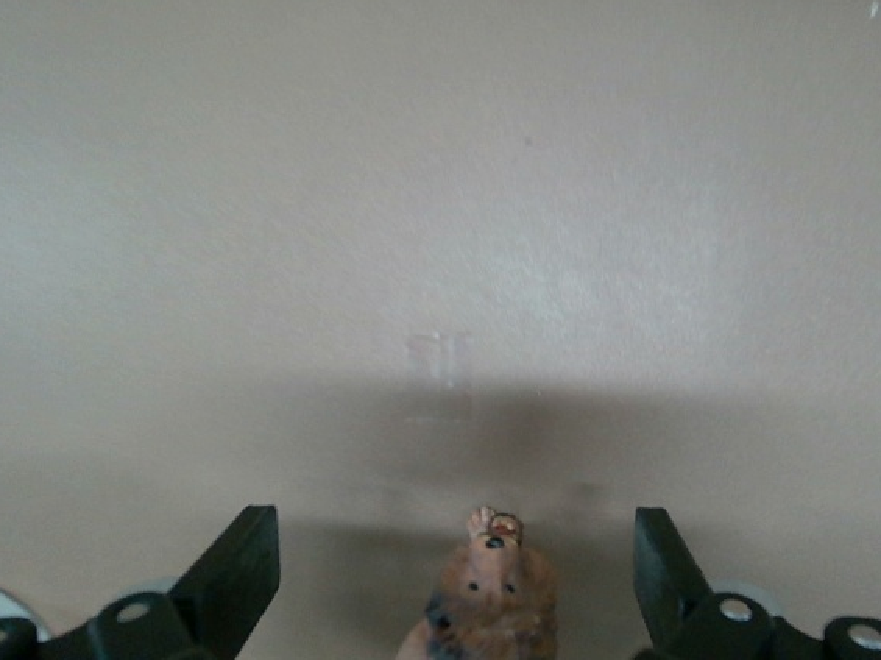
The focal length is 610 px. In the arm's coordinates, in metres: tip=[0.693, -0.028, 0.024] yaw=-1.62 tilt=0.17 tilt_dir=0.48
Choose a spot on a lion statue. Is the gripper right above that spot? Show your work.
Lion statue: at (496, 596)
Spot straight below the gripper: (475, 485)
Offset right in the image ≈ 0.012 m
Offset up in the image ≈ -0.011 m
Image right, in the arm's axes = (cos(yaw), sin(yaw)) = (cos(-1.62), sin(-1.62)) = (-0.049, -0.999)
Image up, in the arm's axes = (-sin(yaw), cos(yaw)) = (0.999, -0.049)
Move = offset right · image right + offset up · image up = 0.012 · (-0.049, -0.999) + (-0.011) · (0.999, -0.049) = (-0.012, -0.011) m
Goal = tip + move = (0.693, -0.028) + (-0.012, -0.011) = (0.681, -0.039) m
Length of the move = √((-0.012)² + (-0.011)²) = 0.016 m
Lined up (within 0.02 m)? 0.016 < 0.02, so yes
